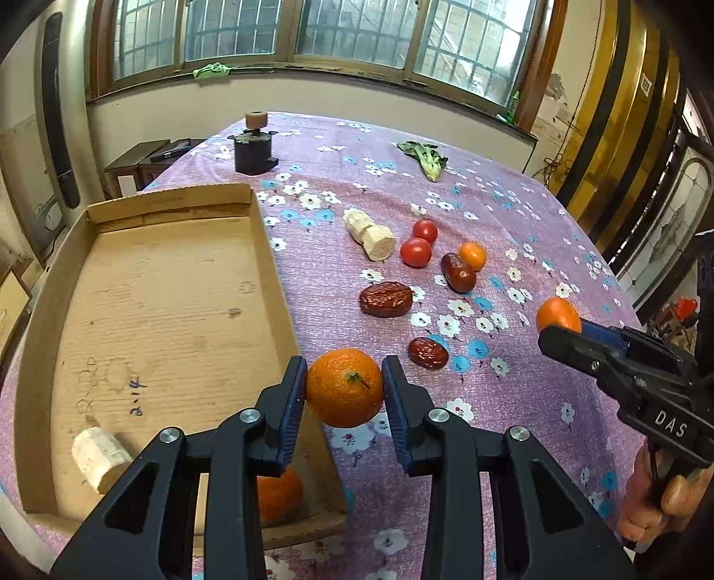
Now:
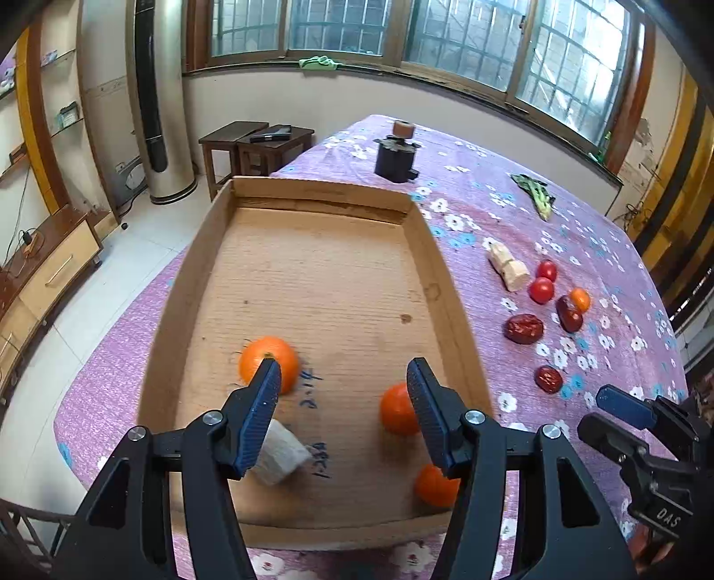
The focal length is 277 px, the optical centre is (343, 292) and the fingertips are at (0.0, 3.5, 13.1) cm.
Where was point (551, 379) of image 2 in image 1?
[427, 353]
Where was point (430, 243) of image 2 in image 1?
[260, 229]
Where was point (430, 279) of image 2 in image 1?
[262, 267]
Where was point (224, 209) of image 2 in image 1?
[81, 240]
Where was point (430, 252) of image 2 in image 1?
[260, 239]
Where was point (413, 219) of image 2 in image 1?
[252, 208]
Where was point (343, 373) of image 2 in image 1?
[163, 378]
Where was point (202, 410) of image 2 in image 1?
[66, 426]
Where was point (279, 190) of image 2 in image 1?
[126, 209]
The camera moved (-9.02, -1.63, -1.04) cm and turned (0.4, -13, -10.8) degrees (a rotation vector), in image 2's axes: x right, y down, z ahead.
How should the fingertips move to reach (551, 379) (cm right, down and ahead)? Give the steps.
Match in image 1: (427, 353)
Lens distortion: too large to triangulate
Estimated depth ≈ 18.2 cm
Right of the camera ≈ 18.2 cm
Down from the camera ≈ 7.6 cm
From the fingertips = (right, down, depth) - fingertips = (18.2, 7.6, 18.2) - (0.0, 3.5, 13.1) = (18.2, 4.1, 5.1) cm
Between the fingers? no
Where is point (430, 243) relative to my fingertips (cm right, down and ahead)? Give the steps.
Match in image 1: (260, 229)
Lens distortion: too large to triangulate
Estimated depth ≈ 25.1 cm
Right of the camera ≈ 8.3 cm
Down from the camera ≈ -4.7 cm
From the fingertips = (right, down, depth) - fingertips = (8.3, -4.7, 25.1) - (0.0, 3.5, 13.1) = (8.3, -8.2, 12.0) cm
Between the fingers? no
